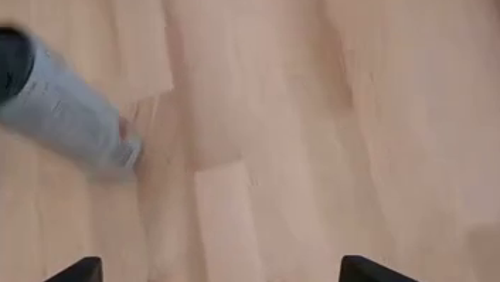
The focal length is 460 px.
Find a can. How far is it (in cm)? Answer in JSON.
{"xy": [21, 89], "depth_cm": 25.5}
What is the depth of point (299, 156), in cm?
35.7
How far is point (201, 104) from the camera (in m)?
0.392
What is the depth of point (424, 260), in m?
0.314
